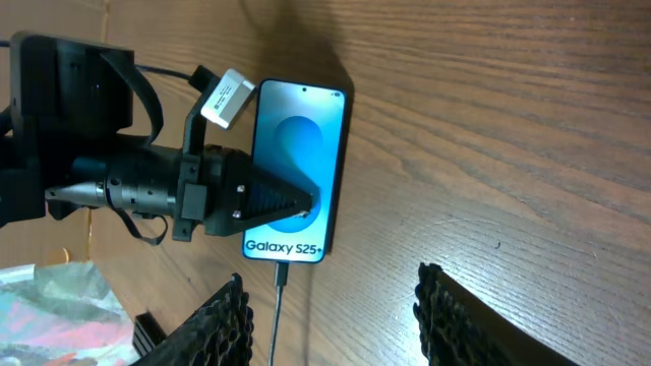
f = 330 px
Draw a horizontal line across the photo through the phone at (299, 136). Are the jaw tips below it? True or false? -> true
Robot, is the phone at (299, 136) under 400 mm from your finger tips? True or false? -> true
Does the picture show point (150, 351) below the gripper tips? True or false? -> true
